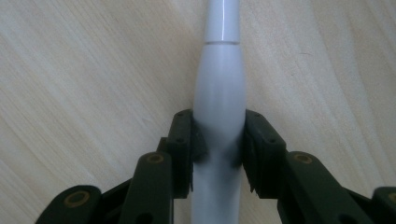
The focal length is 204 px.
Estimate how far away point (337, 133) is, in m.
0.119
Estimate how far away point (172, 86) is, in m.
0.114
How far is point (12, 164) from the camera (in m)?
0.131
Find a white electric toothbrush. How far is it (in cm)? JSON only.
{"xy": [220, 88], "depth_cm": 8.0}
